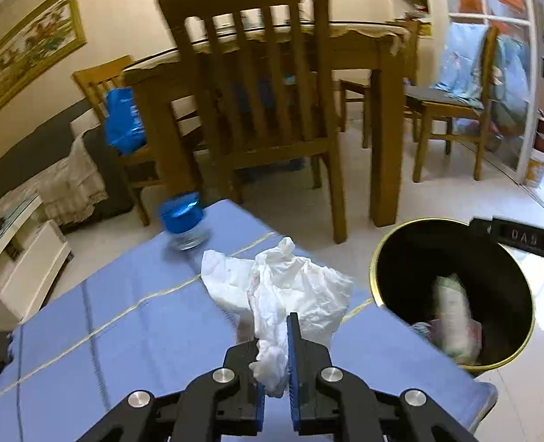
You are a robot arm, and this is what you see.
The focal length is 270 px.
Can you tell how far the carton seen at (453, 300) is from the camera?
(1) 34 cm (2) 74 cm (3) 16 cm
1
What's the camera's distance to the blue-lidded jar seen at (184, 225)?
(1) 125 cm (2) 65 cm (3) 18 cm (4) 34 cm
4
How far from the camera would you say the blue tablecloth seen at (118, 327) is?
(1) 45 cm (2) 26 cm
2
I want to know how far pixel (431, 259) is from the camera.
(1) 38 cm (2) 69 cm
1
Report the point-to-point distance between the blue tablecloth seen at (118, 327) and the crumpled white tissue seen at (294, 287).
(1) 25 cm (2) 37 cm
1
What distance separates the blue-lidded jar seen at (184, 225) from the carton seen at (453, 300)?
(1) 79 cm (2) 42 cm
2
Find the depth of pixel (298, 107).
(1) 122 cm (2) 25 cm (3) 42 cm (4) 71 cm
4
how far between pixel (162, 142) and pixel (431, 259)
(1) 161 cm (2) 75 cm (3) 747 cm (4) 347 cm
2
